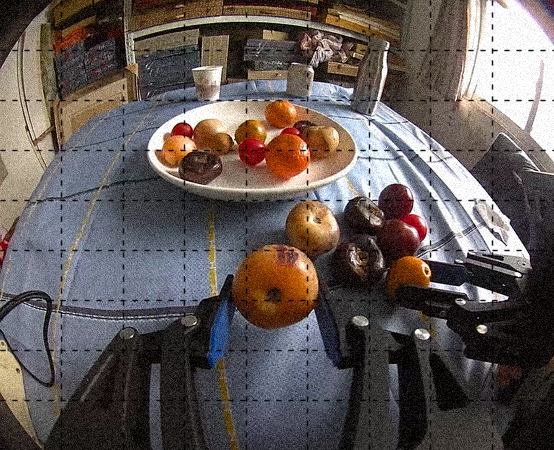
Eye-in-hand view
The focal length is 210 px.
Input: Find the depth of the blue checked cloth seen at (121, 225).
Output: I'd say 173mm.
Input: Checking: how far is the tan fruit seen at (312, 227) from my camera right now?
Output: Maybe 154mm.
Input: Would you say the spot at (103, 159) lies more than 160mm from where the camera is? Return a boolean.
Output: True
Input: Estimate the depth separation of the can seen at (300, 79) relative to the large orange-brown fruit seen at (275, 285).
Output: Roughly 328mm farther from the camera.
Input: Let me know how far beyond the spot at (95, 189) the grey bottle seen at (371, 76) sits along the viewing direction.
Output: by 164mm
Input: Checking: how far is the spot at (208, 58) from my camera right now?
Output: Approximately 919mm.
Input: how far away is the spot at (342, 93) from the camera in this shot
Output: I'd say 537mm.
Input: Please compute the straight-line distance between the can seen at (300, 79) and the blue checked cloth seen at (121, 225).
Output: Somewhere around 482mm.
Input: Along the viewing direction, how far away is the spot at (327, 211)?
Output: The depth is 164mm.
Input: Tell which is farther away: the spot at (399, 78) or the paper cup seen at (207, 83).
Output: That would be the spot at (399, 78).
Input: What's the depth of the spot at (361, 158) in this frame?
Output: It's roughly 282mm from the lens.
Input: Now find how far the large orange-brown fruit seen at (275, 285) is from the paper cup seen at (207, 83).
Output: Straight line: 469mm.
